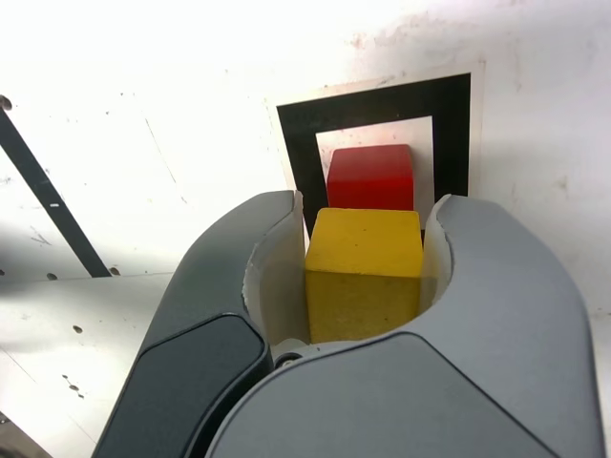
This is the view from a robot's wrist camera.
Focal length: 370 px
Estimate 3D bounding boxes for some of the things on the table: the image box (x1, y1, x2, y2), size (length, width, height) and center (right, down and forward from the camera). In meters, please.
- red cube: [327, 145, 413, 211]; [0.039, 0.017, 0.041]; [0.033, -0.029, 0.192] m

